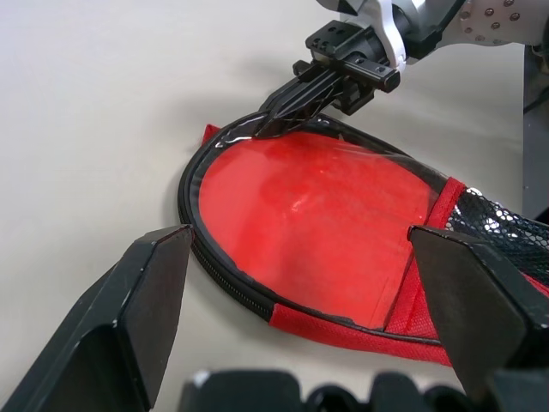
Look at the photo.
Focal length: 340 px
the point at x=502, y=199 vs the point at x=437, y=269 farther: The point at x=502, y=199.
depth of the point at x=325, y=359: 16 cm.
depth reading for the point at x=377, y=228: 20 cm.
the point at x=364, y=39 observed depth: 23 cm.
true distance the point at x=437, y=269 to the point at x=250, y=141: 17 cm.
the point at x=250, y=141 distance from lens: 24 cm.
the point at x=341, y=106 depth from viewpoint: 25 cm.
